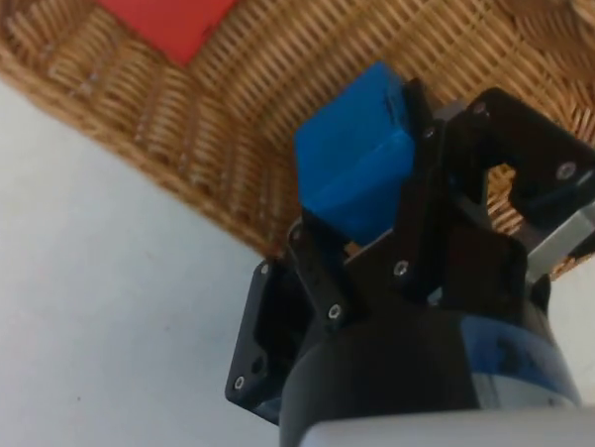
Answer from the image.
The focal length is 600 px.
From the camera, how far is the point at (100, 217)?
14.6 inches or so.
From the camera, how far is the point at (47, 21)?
9.9 inches or so.
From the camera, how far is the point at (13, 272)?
15.7 inches or so.
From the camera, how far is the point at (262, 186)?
12.2 inches or so.
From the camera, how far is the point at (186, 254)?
15.3 inches or so.
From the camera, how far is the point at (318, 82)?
11.9 inches or so.
